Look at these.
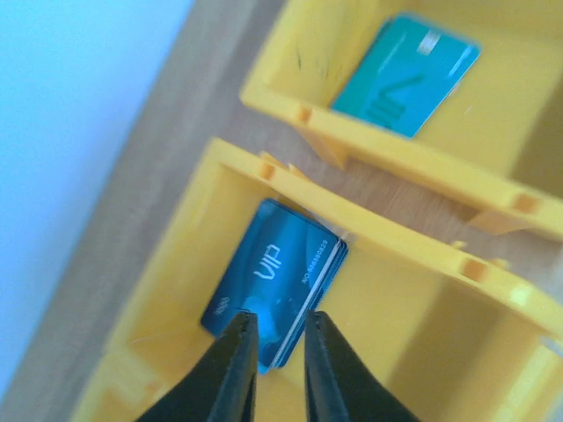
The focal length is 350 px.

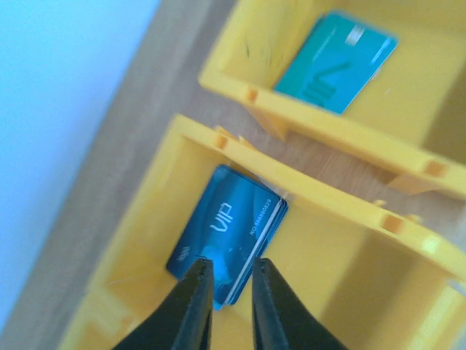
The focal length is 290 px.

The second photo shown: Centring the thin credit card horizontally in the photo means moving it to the left.
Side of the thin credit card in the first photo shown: right.
